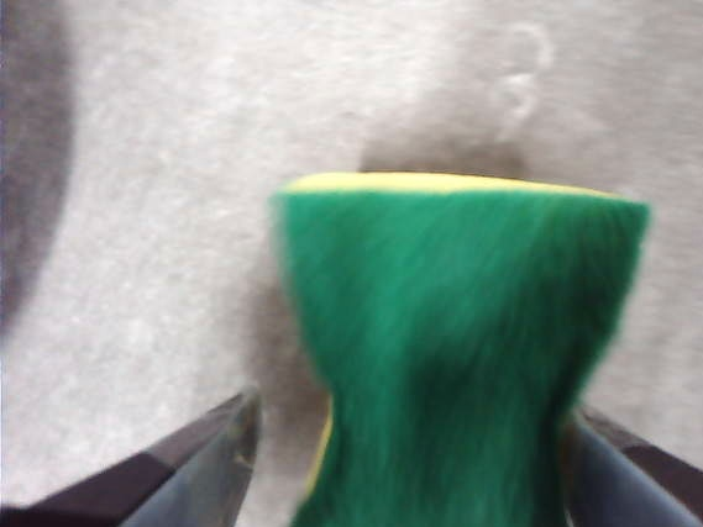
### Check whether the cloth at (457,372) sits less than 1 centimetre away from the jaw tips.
No.

